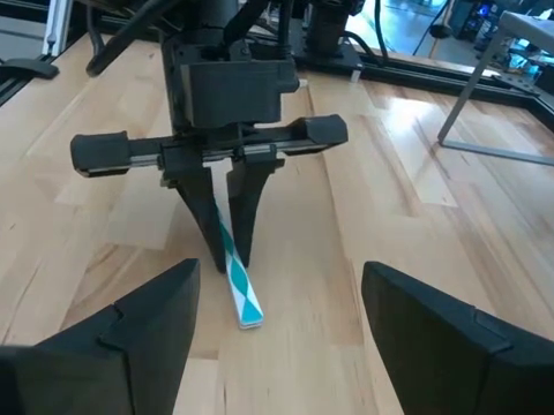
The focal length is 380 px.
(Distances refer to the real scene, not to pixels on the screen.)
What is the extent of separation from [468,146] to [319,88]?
0.703 feet

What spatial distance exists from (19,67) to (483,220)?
52.6 centimetres

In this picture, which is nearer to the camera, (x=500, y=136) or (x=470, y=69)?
(x=500, y=136)

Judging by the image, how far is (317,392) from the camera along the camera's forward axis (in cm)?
21.4

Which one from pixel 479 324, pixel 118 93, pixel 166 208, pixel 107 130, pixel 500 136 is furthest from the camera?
pixel 500 136

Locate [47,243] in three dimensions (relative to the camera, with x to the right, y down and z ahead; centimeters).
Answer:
(-15.9, 2.5, 24.8)

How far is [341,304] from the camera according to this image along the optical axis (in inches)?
10.42

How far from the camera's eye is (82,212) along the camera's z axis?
0.908ft

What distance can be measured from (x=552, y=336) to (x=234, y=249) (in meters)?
0.242

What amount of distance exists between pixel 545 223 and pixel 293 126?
0.301 metres

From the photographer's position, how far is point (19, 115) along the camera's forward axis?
35.2 centimetres

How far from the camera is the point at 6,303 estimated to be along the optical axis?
21.0cm

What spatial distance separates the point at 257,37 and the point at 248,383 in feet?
1.805

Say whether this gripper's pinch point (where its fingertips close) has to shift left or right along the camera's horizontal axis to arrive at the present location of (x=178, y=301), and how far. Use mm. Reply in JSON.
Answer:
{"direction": "left", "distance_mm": 25}

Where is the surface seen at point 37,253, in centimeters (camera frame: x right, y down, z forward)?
(-16.2, 3.1, 24.1)

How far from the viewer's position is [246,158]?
261mm

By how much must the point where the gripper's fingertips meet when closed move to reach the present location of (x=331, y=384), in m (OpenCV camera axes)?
(0.028, 0.084, 0.110)

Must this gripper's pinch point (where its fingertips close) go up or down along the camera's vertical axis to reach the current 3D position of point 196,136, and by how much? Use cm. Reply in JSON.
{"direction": "up", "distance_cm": 6.7}

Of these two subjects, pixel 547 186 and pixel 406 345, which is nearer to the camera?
pixel 406 345

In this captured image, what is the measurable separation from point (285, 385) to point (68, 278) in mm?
151

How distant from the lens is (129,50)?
0.523 metres

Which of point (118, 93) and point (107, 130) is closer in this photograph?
point (107, 130)

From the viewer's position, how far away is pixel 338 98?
1.766ft

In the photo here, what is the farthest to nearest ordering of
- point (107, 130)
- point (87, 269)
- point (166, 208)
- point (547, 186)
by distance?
point (547, 186) → point (107, 130) → point (166, 208) → point (87, 269)

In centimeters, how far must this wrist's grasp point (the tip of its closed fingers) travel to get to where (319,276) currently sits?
17.6

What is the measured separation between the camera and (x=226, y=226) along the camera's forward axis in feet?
0.975

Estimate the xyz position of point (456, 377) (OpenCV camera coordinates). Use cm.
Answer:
(3.2, 3.0, 6.8)
